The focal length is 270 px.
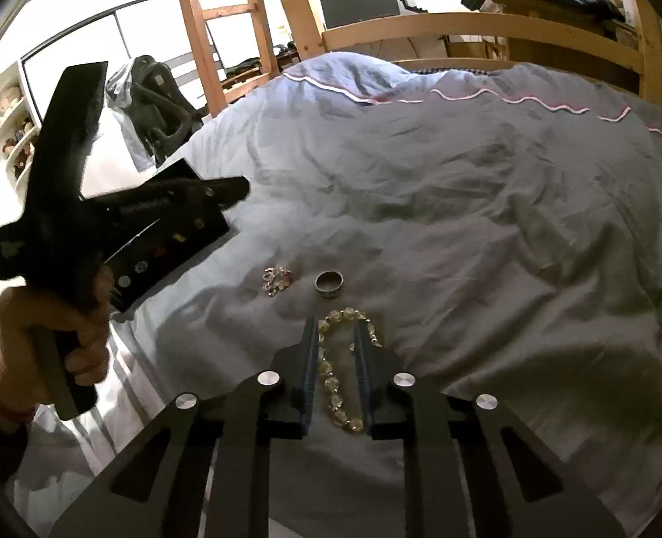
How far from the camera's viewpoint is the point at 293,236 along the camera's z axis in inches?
9.26

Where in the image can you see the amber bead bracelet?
(337,374)

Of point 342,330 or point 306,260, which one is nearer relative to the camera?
point 342,330

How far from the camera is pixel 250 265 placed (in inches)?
8.94

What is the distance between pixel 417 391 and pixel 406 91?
1.610ft

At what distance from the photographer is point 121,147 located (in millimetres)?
1429

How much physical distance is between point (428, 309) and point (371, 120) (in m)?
0.31

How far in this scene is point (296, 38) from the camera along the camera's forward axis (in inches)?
24.04

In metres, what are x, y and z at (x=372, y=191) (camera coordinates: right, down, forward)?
(0.037, -0.069, 0.235)

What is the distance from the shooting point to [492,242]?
156mm

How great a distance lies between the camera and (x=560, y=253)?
0.433 feet

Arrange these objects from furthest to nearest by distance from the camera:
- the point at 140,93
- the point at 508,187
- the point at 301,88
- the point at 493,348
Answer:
the point at 140,93, the point at 301,88, the point at 508,187, the point at 493,348

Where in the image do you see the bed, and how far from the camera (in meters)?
(469,198), 0.192 meters

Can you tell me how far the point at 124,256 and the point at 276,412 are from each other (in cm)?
25.4

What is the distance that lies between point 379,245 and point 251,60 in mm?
1966

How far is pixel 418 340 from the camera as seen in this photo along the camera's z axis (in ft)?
0.45

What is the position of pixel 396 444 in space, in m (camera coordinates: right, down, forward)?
(0.031, 0.084, 0.107)

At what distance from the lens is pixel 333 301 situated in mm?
177

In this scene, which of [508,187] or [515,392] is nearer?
[515,392]
